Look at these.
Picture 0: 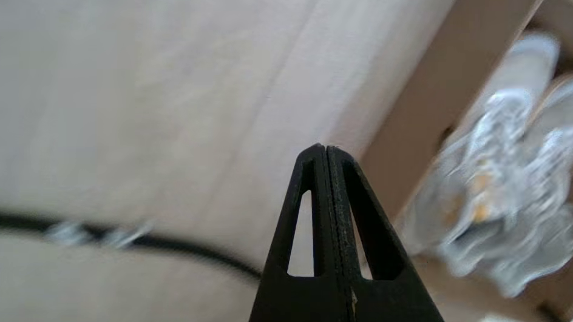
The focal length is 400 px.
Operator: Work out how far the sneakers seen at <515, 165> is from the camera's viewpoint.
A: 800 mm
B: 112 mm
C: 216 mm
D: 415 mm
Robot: D
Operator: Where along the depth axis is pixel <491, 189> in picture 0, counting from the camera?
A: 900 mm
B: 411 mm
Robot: B
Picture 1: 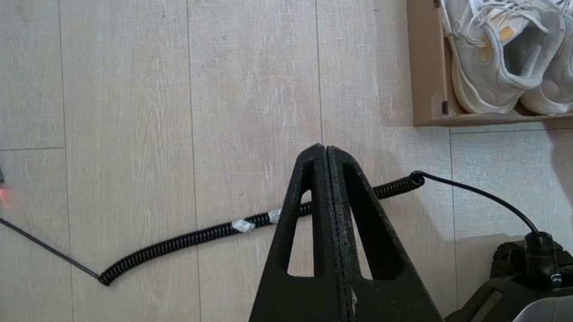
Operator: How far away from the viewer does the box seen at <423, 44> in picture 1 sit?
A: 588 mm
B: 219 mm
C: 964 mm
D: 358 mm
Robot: A
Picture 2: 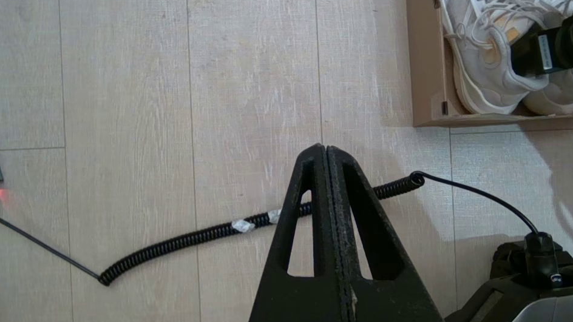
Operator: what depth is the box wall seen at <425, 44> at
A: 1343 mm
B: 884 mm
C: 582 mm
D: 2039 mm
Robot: C
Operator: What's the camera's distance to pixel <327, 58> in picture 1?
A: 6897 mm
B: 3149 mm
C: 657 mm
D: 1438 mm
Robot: C
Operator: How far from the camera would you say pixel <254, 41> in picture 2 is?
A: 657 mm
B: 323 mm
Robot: A
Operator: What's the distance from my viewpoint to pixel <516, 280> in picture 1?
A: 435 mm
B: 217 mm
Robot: A
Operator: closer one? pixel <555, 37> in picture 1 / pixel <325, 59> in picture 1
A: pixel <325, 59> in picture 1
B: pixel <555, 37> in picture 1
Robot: B
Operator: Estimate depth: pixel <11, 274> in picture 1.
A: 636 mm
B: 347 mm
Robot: A
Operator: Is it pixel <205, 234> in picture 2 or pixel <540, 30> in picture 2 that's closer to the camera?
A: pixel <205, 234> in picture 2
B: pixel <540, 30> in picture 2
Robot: B
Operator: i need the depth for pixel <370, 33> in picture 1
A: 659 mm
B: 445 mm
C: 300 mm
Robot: A
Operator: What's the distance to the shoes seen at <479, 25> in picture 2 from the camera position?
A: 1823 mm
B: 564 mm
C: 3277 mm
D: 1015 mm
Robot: B
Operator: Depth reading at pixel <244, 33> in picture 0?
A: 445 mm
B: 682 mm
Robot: A
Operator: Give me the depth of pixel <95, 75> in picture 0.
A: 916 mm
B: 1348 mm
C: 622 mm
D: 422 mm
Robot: D
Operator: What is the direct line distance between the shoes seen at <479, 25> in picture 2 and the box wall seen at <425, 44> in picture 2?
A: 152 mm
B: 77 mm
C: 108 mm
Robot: B
